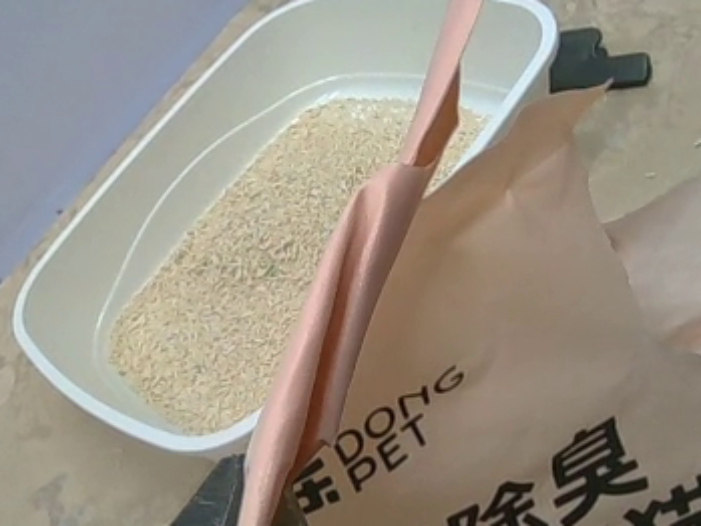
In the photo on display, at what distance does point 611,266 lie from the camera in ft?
0.575

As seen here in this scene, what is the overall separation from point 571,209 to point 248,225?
0.436 metres

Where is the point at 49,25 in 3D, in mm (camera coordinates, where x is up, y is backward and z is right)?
(223, -742, -284)

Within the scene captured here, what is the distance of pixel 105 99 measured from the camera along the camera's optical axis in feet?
2.621

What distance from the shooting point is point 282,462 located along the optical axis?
0.105 metres

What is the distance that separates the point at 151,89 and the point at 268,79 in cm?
23.9

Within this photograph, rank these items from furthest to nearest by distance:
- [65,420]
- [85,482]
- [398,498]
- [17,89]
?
[17,89] > [65,420] > [85,482] > [398,498]

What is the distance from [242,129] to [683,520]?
51.4 centimetres

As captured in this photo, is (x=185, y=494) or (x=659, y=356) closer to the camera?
(x=659, y=356)

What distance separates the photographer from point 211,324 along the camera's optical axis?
0.539 m

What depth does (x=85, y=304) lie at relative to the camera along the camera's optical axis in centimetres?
56.6

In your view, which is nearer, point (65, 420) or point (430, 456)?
point (430, 456)

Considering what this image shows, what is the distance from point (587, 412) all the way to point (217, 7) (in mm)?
795

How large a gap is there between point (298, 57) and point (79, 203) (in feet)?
0.891

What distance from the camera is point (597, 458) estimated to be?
0.179 metres

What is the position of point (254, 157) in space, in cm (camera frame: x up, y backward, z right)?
(8.5, -64.5, -7.9)

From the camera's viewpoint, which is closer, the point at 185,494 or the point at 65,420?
the point at 185,494

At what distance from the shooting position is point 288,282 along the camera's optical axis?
0.531 m

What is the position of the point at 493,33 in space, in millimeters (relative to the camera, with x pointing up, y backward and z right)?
(149, -536, 92)

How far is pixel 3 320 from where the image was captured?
67.3 cm

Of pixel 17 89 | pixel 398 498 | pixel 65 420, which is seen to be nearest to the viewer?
pixel 398 498

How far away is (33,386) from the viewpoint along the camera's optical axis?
0.593 m

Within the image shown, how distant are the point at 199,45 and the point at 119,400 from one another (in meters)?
0.484
